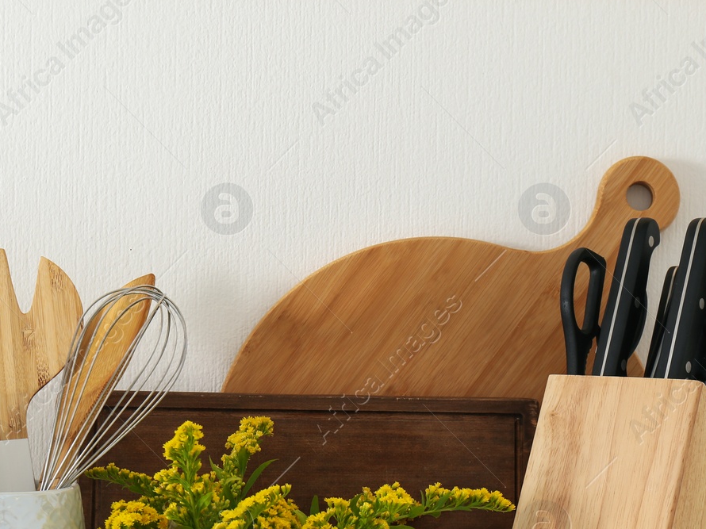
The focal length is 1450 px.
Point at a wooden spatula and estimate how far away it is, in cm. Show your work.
Pixel: (12, 353)
Edge pixels: (5, 254), (7, 490)
Span in pixels = sqrt((7 - 5)^2 + (490 - 254)^2) = 236 px
Real span ≈ 14.7 cm
Distance from the camera = focal length * real span / span in pixels = 1450 * 14.7 / 236 = 90.3 cm
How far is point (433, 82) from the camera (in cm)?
101.3
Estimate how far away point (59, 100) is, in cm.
99.6
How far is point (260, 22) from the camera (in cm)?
100.8
